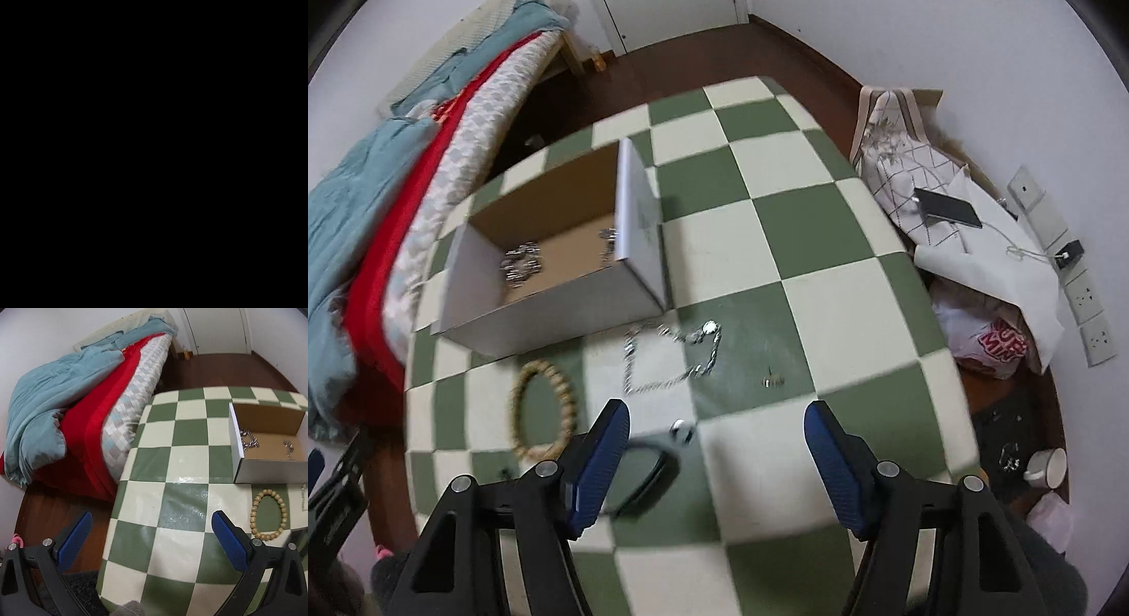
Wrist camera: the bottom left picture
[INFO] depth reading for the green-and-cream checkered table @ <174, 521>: 21.1 cm
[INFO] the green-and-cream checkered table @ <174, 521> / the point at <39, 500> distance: 142.2 cm
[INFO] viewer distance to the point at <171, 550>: 18.5 cm
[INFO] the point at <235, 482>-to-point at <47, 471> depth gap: 31.4 cm
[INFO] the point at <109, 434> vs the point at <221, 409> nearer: the point at <221, 409>
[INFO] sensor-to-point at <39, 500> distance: 103.2 cm
